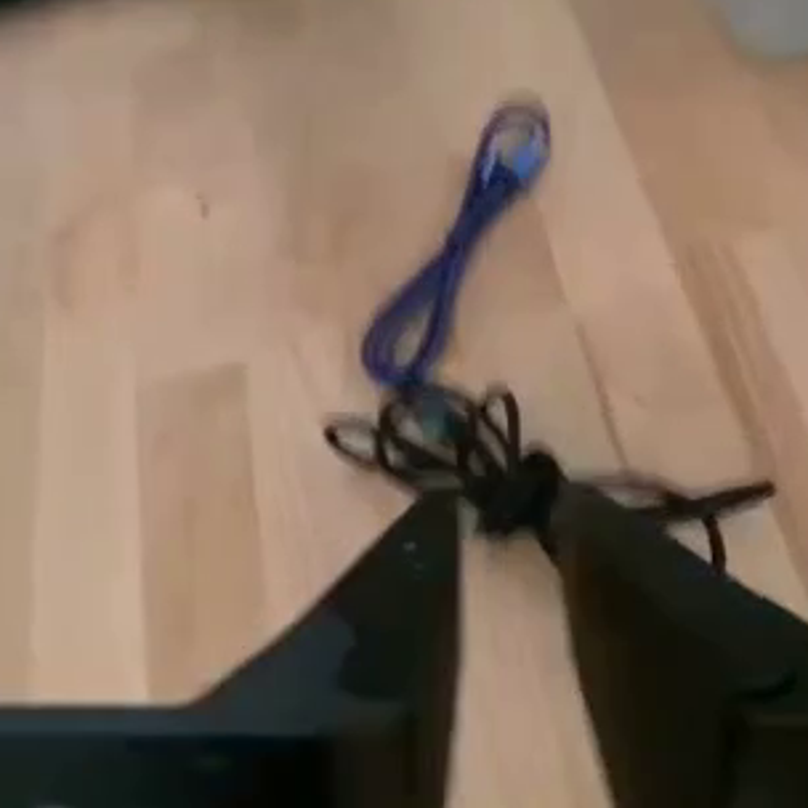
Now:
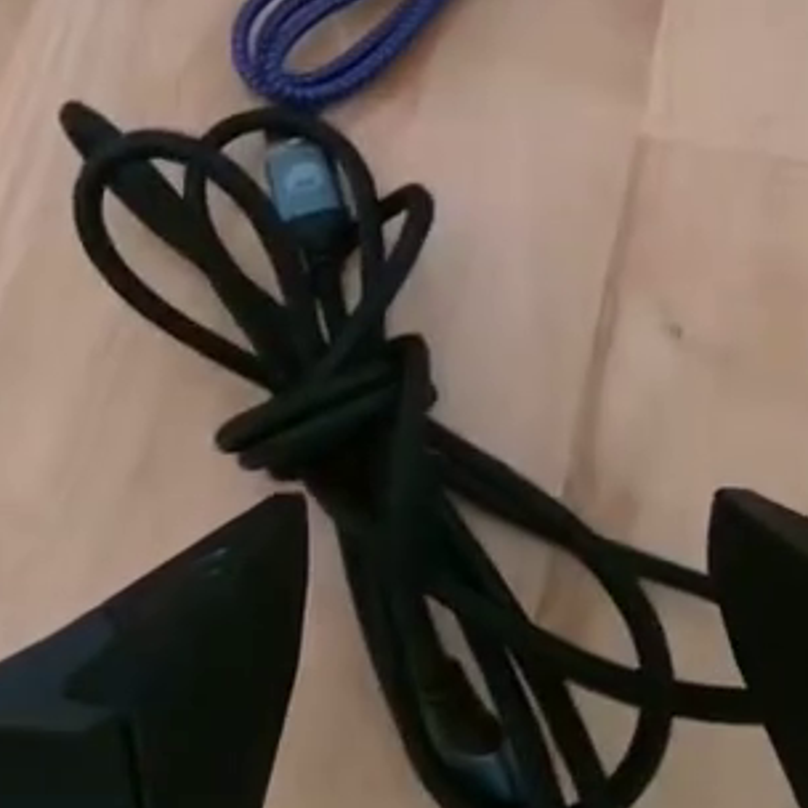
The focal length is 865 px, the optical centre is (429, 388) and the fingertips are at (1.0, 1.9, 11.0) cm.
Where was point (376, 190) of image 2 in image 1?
[469, 399]
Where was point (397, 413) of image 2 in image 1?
[556, 487]
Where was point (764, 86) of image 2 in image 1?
[616, 266]
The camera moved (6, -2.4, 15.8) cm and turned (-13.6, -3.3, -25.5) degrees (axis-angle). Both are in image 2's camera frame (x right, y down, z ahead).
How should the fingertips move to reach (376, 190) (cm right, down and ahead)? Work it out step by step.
In image 1: (469, 399)
Lens distortion: small
Corrected for the turn = (469, 399) rotated by (13.6, 3.3, 25.5) degrees = (556, 225)
Parallax in x = 556 − 376 = 180 px
Pixels from centre = 556 − 429 = 127 px
Depth = (focal length × move right − pixels from centre × move ahead) / parallax = (865 × 6 − 127 × 15.8) / 180 = (5190 − 2006.6) / 180 = 3183.4 / 180 = 17.7 cm
Right of the camera = (x − centre x) × depth / focal length = (376 − 429) × 17.7 / 865 = -1.1 cm
Down from the camera = (y − centre y) × depth / focal length = (190 − 388) × 17.7 / 865 = -4.1 cm
From the fingertips = (right, down, depth) − fingertips = (-1.1, -4.1, 17.7) − (1.0, 1.9, 11.0) = (-2.1, -6.0, 6.7) cm
Would closing now pinch that exact spot? no
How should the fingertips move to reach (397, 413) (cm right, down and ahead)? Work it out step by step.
In image 1: (556, 487)
Lens distortion: small
Corrected for the turn = (556, 487) rotated by (13.6, 3.3, 25.5) degrees = (595, 344)
Parallax in x = 595 − 397 = 198 px
Pixels from centre = 595 − 429 = 166 px
Depth = (focal length × move right − pixels from centre × move ahead) / parallax = (865 × 6 − 166 × 15.8) / 198 = (5190 − 2622.8) / 198 = 2567.2 / 198 = 13.0 cm
Right of the camera = (x − centre x) × depth / focal length = (397 − 429) × 13.0 / 865 = -0.5 cm
Down from the camera = (y − centre y) × depth / focal length = (413 − 388) × 13.0 / 865 = 0.4 cm
From the fingertips = (right, down, depth) − fingertips = (-0.5, 0.4, 13.0) − (1.0, 1.9, 11.0) = (-1.5, -1.5, 2.0) cm
Would closing now pinch that exact spot? no
